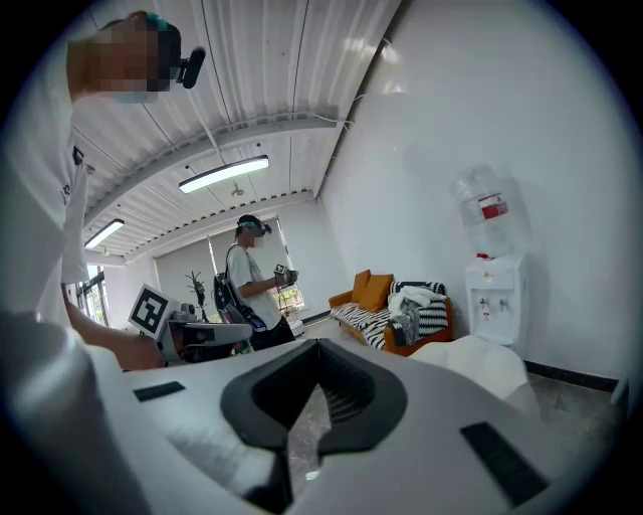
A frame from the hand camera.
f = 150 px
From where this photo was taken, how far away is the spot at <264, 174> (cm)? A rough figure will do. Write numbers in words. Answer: Two hundred twenty-nine centimetres.
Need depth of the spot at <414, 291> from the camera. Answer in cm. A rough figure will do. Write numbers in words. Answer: One hundred ten centimetres.
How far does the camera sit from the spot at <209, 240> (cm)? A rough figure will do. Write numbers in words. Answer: Two hundred ninety-eight centimetres.
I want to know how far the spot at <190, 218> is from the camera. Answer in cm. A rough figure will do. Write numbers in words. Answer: Two hundred fifty-five centimetres.
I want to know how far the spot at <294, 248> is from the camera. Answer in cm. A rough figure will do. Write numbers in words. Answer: Three hundred twenty-four centimetres.
